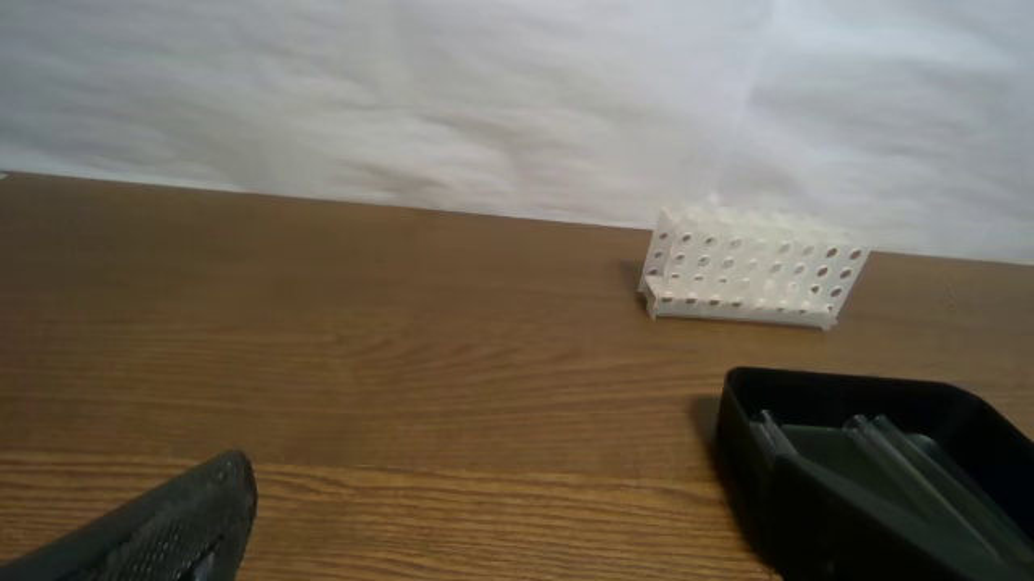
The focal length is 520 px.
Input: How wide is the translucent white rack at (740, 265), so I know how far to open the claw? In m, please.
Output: roughly 0.098 m
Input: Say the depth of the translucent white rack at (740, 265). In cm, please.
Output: roughly 45.7 cm
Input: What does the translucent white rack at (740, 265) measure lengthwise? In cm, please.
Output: roughly 18.8 cm
